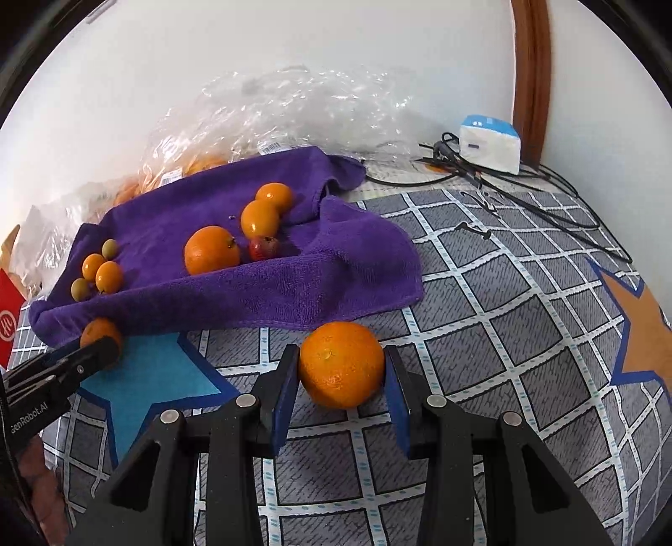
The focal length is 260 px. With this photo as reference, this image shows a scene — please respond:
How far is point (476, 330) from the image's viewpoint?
0.130m

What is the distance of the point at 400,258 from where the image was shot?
0.484 ft

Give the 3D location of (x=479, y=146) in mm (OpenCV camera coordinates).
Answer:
(185, -187, 275)

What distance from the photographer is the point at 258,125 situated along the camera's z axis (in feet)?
1.026

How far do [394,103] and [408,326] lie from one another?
1.071 ft

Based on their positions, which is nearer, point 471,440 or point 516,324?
point 471,440

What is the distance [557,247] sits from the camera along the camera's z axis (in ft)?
0.563

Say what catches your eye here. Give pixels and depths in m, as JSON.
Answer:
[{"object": "grid bedspread", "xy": [504, 294], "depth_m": 0.139}]

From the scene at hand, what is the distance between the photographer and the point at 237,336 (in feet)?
0.487

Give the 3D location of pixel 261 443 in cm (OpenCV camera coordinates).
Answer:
(-2.3, 4.6, 6.2)

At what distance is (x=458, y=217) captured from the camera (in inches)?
7.69

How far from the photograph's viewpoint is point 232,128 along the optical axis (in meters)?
0.323

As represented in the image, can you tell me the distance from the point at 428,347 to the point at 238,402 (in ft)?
0.323

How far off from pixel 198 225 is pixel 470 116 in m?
0.449

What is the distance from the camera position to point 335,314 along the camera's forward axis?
145 millimetres

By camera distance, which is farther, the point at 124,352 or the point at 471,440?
the point at 124,352

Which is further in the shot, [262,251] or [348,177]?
[348,177]

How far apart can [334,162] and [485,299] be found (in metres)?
0.218
